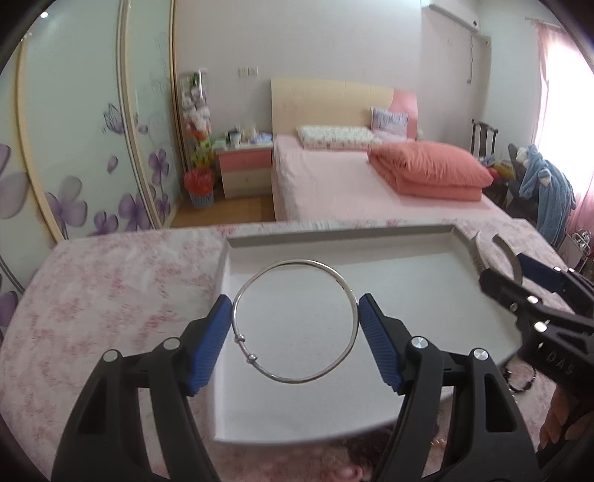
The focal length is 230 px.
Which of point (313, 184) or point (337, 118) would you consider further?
point (337, 118)

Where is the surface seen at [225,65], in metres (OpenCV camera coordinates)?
(-0.630, -1.568, 1.501)

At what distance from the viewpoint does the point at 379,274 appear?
25.5 cm

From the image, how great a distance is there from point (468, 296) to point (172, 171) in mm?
2086

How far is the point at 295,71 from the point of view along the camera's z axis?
1.633m

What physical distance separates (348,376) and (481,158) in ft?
8.748

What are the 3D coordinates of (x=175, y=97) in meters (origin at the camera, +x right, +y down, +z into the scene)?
(-1.086, -1.299, 1.527)

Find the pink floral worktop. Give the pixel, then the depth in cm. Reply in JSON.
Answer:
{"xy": [111, 282], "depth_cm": 23.2}

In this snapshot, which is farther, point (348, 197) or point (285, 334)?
point (348, 197)

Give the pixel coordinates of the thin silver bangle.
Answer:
[293, 263]

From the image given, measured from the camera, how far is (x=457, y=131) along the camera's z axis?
2.092 metres

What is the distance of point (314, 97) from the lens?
5.750ft

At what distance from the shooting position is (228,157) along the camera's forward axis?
1723 millimetres

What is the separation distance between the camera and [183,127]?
1693 mm

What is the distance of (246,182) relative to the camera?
74.01 inches

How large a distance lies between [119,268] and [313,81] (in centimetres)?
208.2

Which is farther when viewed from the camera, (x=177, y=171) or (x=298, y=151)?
(x=177, y=171)

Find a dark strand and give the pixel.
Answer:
[520,385]

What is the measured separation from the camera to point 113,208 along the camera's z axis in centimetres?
92.9

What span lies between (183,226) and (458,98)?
10.802ft

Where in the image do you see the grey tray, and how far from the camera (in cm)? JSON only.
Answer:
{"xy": [389, 304], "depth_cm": 22.0}
